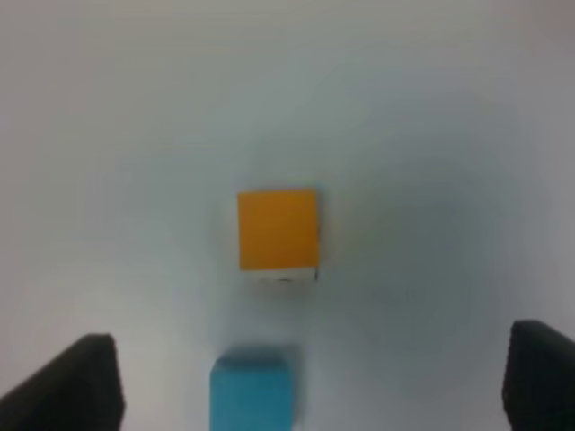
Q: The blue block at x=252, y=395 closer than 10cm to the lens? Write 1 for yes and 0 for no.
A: 0
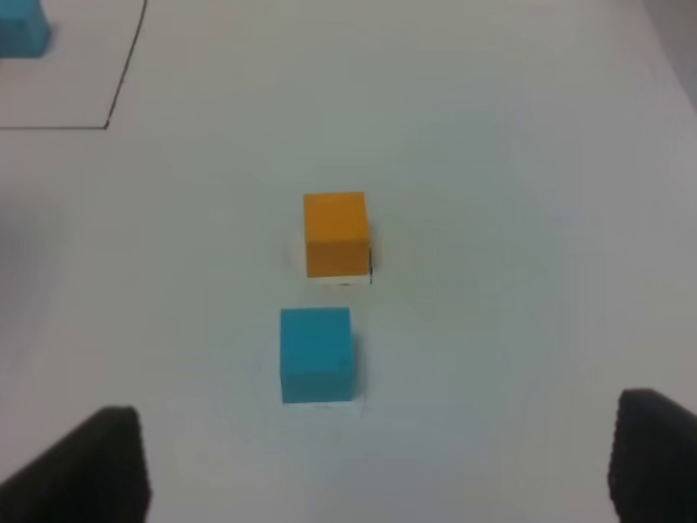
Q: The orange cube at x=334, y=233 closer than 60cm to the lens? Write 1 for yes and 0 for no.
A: 1
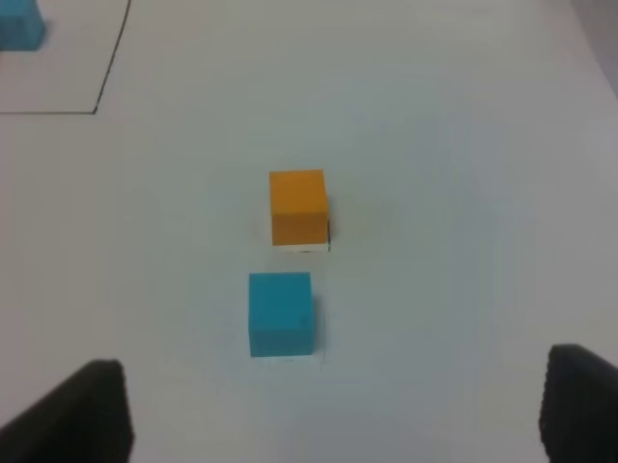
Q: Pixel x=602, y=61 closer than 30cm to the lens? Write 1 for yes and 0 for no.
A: 0
